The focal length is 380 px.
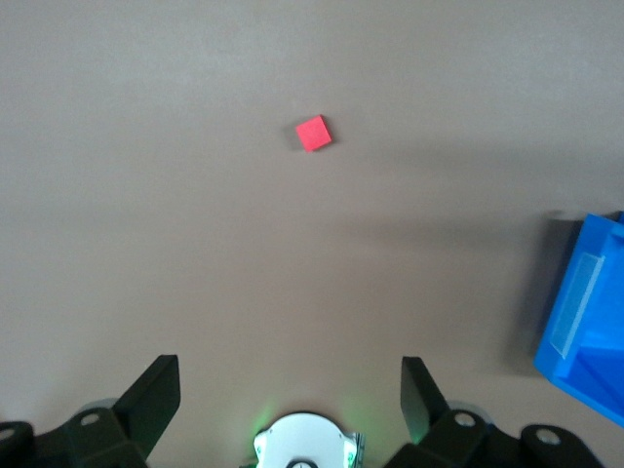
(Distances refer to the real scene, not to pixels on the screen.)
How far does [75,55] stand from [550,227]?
66.7cm

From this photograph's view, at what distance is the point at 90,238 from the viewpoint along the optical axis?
0.57 m

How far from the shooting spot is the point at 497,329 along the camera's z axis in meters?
0.58

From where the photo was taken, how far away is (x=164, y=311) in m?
0.61

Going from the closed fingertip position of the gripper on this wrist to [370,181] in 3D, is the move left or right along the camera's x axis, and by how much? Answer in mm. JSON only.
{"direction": "right", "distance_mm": 86}

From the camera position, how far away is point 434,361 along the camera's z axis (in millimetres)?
606

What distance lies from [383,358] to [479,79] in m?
0.43

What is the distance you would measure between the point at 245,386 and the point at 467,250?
0.43m

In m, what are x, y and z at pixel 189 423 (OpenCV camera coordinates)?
(-0.230, 0.340, 0.688)

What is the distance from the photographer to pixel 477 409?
62.8 cm

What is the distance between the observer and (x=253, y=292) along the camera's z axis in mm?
585

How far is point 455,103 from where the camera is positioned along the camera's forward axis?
472 mm

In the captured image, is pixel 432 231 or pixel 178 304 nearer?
pixel 432 231

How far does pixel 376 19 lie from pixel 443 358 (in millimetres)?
497

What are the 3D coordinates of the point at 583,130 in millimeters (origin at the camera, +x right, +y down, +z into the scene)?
(338, -136, 471)

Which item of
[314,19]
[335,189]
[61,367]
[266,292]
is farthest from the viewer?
[61,367]

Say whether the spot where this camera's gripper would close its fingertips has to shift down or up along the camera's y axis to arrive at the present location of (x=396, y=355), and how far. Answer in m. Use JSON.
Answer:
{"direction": "down", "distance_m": 0.126}

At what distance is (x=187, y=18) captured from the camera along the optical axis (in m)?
0.46

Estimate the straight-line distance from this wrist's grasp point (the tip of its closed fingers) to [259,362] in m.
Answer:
0.49

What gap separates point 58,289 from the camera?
1.979 ft

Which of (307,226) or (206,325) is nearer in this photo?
(307,226)

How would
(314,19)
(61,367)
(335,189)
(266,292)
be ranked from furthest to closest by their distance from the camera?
1. (61,367)
2. (266,292)
3. (335,189)
4. (314,19)

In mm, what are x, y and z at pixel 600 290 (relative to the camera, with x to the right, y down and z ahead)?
(372, 68, 489)

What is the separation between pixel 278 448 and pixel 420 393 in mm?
639

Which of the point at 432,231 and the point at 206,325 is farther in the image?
the point at 206,325

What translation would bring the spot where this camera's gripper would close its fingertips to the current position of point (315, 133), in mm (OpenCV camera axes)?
(11, -195, 313)

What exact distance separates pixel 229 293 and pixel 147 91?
0.31 metres
